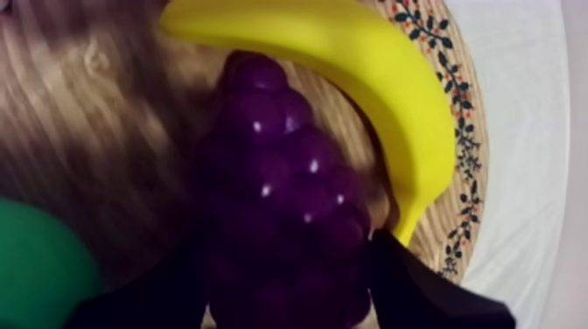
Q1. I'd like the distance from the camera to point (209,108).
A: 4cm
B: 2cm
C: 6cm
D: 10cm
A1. D

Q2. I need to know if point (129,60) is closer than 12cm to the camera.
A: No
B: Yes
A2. B

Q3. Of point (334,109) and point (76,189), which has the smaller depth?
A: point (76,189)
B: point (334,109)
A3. A

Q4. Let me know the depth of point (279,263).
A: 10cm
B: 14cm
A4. A

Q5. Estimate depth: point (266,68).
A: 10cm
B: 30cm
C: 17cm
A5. A

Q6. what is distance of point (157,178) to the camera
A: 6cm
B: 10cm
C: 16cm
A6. B

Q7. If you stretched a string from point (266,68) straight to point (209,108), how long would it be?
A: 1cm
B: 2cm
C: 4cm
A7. B

